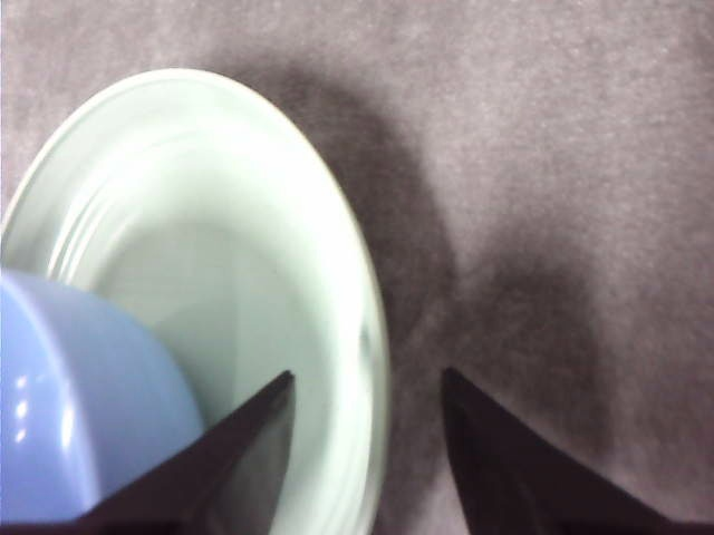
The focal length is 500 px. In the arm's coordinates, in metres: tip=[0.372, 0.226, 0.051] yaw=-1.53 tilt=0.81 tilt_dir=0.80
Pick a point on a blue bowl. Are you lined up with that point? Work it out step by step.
Blue bowl: pixel (97, 406)
Where the gripper would land if lowered vertically: (392, 385)
Offset right in the picture ≈ -0.048 m
Offset up in the picture ≈ -0.005 m
Picture right, in the arm's axes = (cos(yaw), sin(yaw)) = (cos(-1.53), sin(-1.53)) = (0.041, -0.999)
Picture up, in the arm's axes = (-sin(yaw), cos(yaw)) = (0.999, 0.041)
Move = offset right × picture right + offset up × picture up = -0.048 × (0.041, -0.999) + (-0.005) × (0.999, 0.041) = (-0.007, 0.048) m
Goal = tip + move = (0.372, 0.226) + (-0.007, 0.048) = (0.365, 0.274) m
Distance to move = √((-0.007)² + 0.048²) = 0.049 m
Lined up (within 0.02 m)? 0.049 ≥ 0.02, so no
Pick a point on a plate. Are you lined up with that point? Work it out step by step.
Plate: pixel (176, 201)
Where the gripper would land if lowered vertically: (392, 385)
Offset right in the picture ≈ -0.092 m
Offset up in the picture ≈ 0.065 m
Picture right, in the arm's axes = (cos(yaw), sin(yaw)) = (cos(-1.53), sin(-1.53)) = (0.041, -0.999)
Picture up, in the arm's axes = (-sin(yaw), cos(yaw)) = (0.999, 0.041)
Move = offset right × picture right + offset up × picture up = -0.092 × (0.041, -0.999) + 0.065 × (0.999, 0.041) = (0.061, 0.095) m
Goal = tip + move = (0.372, 0.226) + (0.061, 0.095) = (0.433, 0.321) m
Distance to move = √(0.061² + 0.095²) = 0.113 m
Lined up (within 0.02 m)? 0.113 ≥ 0.02, so no
